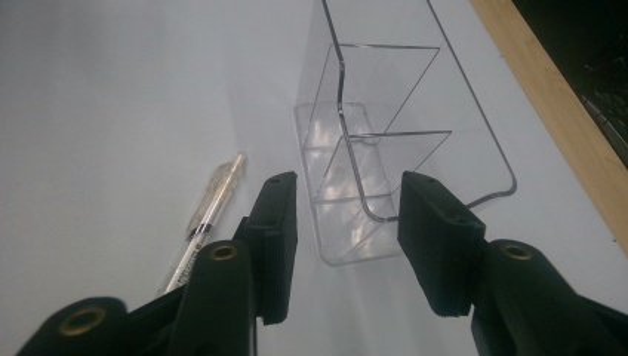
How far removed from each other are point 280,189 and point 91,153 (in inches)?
6.90

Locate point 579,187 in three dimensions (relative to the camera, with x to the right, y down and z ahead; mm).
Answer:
(231, 9, 278)

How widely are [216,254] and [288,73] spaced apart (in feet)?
0.741

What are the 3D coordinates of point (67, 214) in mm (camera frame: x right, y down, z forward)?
(-142, 21, 184)

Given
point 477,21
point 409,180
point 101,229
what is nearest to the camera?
point 409,180

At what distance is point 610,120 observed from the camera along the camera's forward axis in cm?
148.6

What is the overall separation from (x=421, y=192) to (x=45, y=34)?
29.1 centimetres

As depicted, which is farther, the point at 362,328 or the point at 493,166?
the point at 362,328

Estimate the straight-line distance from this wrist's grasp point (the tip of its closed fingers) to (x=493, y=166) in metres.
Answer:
0.078

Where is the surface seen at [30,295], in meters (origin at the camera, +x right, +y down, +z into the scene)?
(-0.145, 0.060, 0.164)

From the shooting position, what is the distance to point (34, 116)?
8.11 inches

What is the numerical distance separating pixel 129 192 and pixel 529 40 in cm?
46.9

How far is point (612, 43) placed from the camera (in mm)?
1276

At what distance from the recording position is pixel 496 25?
0.395 meters

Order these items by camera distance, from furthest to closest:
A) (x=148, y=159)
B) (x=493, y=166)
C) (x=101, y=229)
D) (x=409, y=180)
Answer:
(x=148, y=159), (x=101, y=229), (x=493, y=166), (x=409, y=180)

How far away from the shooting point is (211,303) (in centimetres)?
5.5

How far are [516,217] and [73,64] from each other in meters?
0.349

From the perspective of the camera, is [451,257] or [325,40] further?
[325,40]

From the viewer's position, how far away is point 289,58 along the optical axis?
0.276 metres

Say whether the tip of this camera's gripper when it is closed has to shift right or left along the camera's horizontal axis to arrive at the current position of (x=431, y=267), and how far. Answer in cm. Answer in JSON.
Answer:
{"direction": "right", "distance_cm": 2.1}

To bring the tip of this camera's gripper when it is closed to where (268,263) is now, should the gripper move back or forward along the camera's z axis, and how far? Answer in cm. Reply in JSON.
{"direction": "back", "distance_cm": 4.1}

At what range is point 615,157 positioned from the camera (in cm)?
33.3

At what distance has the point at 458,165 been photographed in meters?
0.163

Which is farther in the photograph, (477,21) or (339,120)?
(477,21)

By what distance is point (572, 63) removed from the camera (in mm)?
1378

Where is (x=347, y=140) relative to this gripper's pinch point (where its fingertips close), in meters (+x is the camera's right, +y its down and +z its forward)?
(0.006, -0.023, 0.029)

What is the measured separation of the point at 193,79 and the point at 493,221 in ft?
0.831
